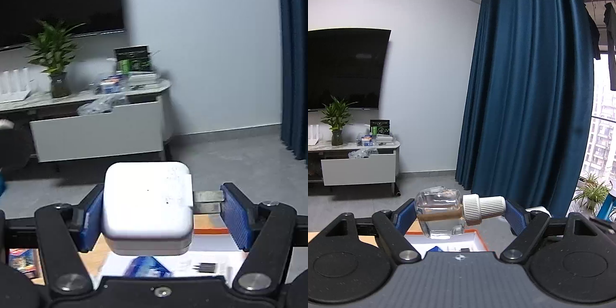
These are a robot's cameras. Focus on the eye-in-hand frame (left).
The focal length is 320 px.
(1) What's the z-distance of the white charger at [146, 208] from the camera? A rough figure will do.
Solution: Depth: 12 cm.
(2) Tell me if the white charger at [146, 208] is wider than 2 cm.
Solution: yes
